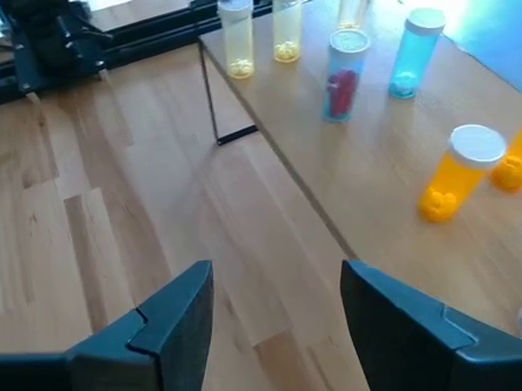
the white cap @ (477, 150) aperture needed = 2.8 centimeters.
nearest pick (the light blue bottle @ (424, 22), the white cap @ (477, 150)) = The white cap.
